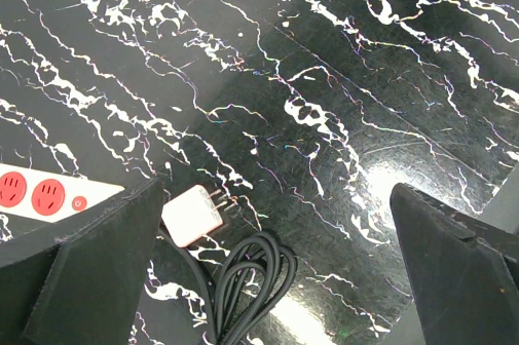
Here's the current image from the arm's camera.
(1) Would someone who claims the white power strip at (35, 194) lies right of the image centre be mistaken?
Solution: yes
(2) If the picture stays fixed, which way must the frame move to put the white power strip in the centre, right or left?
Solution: left
